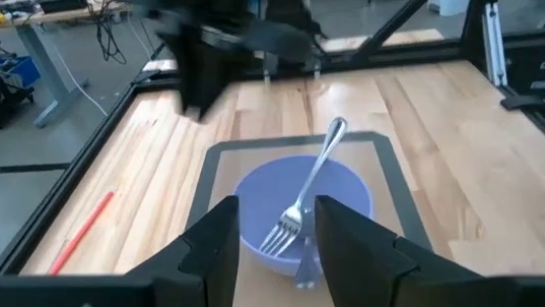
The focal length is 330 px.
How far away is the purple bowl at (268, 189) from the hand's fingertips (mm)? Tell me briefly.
299 mm.
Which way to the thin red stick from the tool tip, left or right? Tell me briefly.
Left!
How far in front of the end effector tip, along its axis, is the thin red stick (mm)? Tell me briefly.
About 284 mm, forward only.
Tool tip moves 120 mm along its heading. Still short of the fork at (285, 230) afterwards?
yes
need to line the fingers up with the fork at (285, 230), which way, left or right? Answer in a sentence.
I'd say right.
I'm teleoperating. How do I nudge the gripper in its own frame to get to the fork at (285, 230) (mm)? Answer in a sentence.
You'd move 31 mm right, 154 mm down and 229 mm forward.
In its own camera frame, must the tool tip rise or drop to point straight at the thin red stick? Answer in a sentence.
Go down to aim at the thin red stick.
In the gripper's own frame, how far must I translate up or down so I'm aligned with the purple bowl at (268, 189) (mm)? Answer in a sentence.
The gripper should go 123 mm down.
